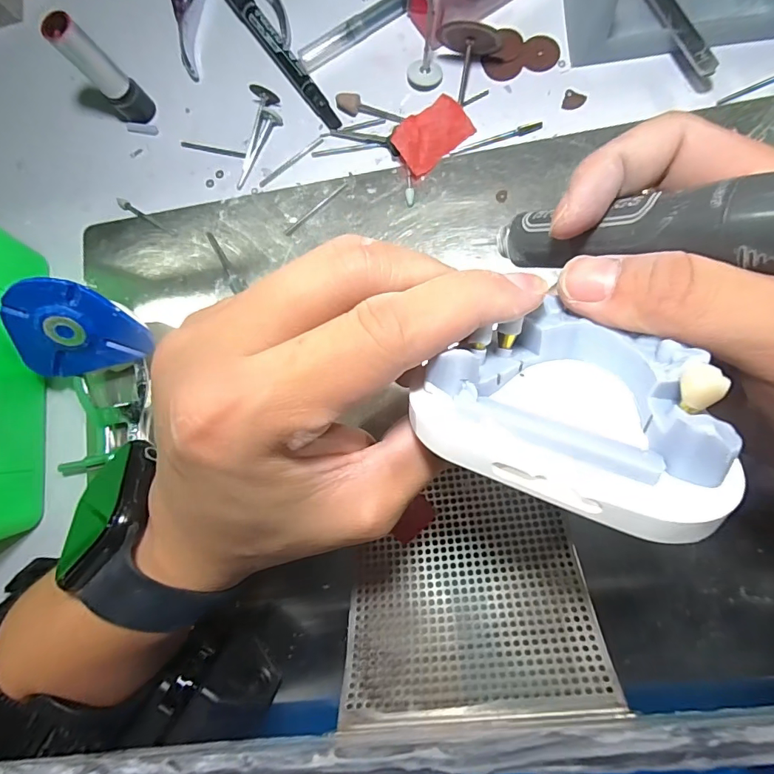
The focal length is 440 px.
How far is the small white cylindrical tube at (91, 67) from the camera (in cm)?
23.6
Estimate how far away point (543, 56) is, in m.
0.24
